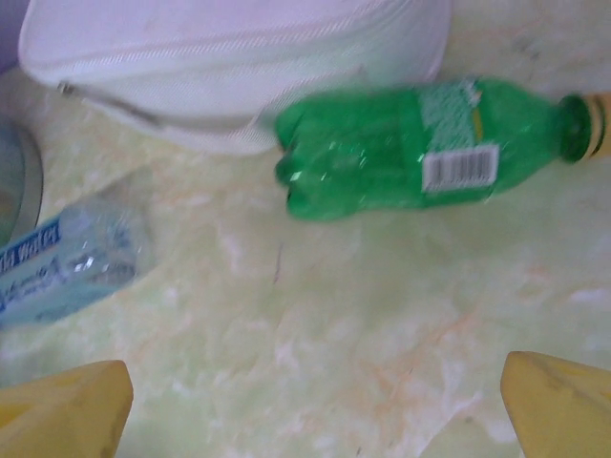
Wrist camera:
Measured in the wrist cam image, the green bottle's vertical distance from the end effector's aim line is 0.036 m up.
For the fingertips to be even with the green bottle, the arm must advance 0.091 m.
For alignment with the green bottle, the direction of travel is right.
